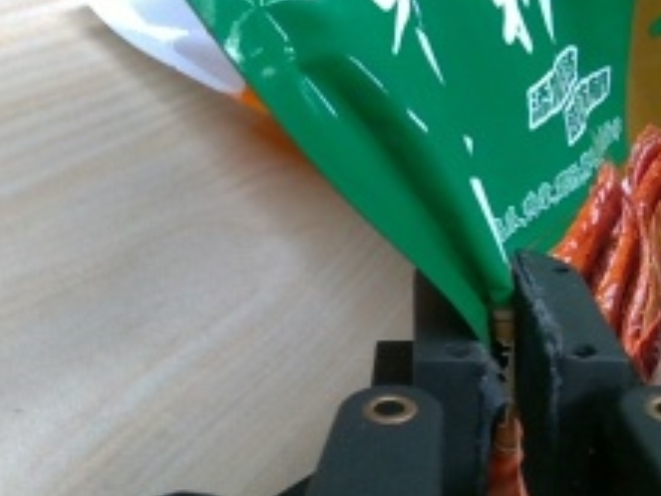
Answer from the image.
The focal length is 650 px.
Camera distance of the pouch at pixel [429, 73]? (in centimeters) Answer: 8.8 cm
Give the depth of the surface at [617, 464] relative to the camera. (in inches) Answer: 2.7 in
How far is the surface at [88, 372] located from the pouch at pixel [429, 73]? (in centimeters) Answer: 10.9 cm
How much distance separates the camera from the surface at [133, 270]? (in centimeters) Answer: 17.5 cm
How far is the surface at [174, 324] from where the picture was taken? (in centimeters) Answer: 16.8 cm
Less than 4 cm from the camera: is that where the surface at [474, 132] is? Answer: No
